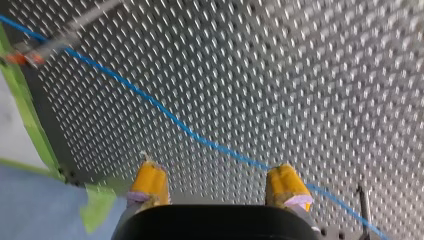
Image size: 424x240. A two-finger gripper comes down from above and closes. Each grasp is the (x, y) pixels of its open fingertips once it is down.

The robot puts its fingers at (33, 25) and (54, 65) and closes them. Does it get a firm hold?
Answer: Yes

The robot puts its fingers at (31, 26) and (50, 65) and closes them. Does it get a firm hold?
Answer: Yes

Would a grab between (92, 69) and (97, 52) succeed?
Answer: No

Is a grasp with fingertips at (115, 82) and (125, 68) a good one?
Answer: Yes

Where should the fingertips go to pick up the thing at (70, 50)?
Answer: [[140, 97], [147, 85]]

